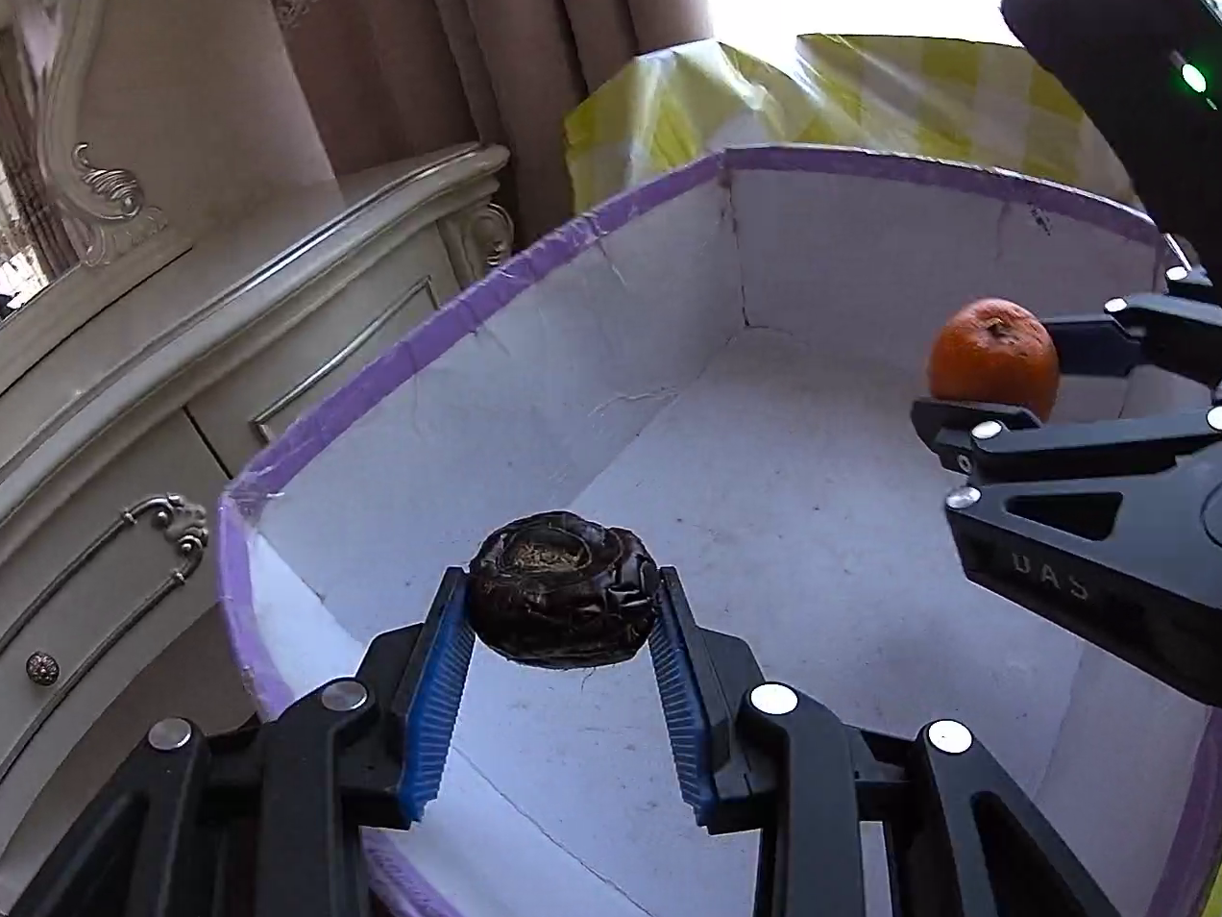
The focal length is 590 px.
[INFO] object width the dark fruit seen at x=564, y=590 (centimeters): 3.6
